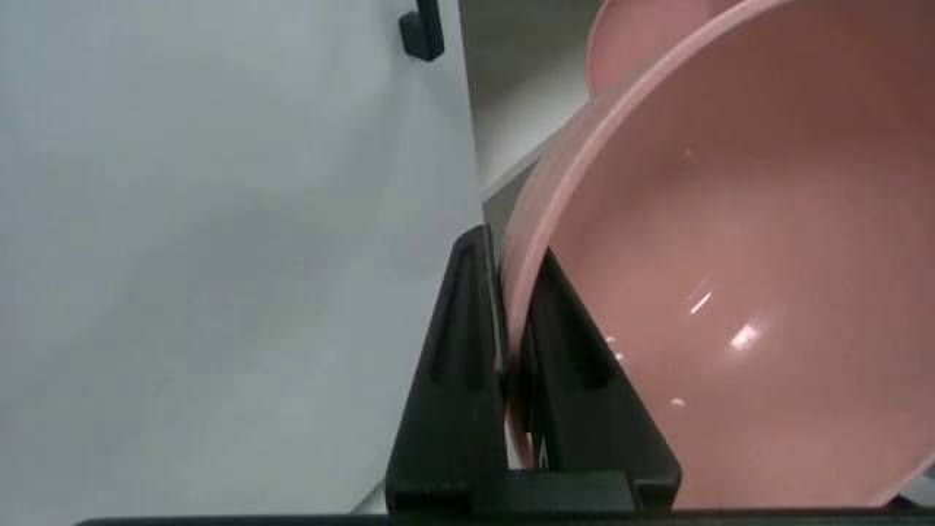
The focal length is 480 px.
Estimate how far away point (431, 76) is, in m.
0.275
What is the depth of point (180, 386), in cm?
27.1
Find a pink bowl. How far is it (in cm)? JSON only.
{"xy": [725, 203], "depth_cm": 14.9}
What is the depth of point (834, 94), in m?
0.121
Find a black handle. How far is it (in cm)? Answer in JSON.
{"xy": [420, 50], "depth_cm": 24.9}
